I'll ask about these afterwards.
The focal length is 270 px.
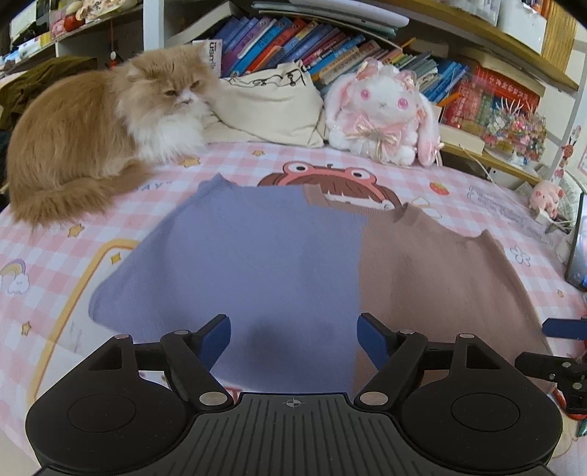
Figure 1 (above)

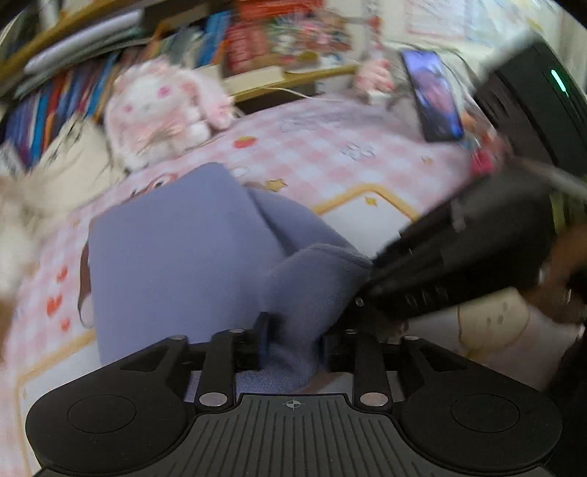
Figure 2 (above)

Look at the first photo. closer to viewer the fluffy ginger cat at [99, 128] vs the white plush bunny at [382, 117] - the fluffy ginger cat
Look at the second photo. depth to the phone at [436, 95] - 327 mm
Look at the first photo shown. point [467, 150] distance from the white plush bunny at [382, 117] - 247 mm
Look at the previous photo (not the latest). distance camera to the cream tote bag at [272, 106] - 448 mm
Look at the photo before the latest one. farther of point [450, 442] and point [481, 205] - point [481, 205]
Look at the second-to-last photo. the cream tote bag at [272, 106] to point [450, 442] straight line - 516 mm
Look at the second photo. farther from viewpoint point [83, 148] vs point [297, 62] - point [297, 62]
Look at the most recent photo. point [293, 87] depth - 497 mm
